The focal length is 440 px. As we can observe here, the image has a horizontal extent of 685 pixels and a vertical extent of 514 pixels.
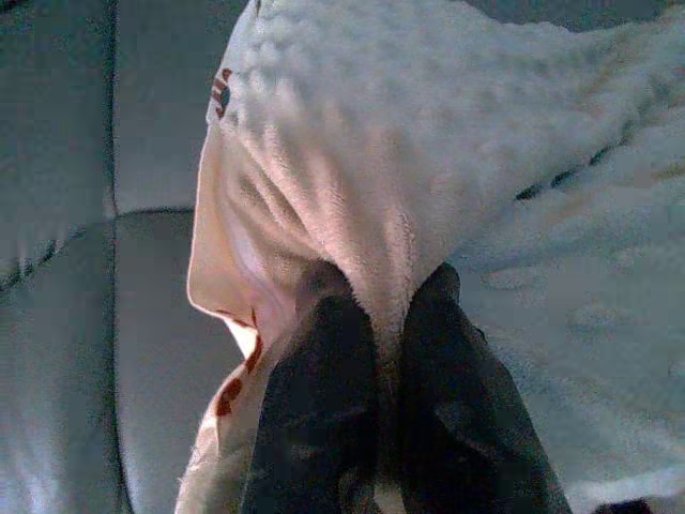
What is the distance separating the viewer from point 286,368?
64mm

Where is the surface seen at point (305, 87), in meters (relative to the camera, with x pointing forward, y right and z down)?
(0.115, -0.011, -0.045)

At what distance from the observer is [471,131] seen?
10.7cm

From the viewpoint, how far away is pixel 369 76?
117mm

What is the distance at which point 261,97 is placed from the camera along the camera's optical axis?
117 mm

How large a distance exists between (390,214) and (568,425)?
53 mm

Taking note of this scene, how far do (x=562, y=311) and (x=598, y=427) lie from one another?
24 mm

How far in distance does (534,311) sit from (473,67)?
0.239ft

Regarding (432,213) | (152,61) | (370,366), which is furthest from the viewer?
(152,61)

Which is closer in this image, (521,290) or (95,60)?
(521,290)

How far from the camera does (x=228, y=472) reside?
0.071m

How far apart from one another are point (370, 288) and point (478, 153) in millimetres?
49

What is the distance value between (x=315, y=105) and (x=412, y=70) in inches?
1.25

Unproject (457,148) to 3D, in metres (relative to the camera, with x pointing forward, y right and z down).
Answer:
(0.101, 0.026, -0.025)

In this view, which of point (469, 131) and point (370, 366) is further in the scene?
point (469, 131)

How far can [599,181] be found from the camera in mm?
115

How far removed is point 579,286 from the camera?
0.323 ft

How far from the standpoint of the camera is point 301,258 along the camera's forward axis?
0.304 ft

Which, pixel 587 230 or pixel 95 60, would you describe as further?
pixel 95 60

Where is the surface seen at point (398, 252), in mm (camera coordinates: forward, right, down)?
(77, 9, -1)

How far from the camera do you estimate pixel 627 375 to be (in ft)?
0.286

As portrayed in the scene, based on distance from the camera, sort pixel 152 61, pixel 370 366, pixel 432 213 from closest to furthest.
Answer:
1. pixel 370 366
2. pixel 432 213
3. pixel 152 61
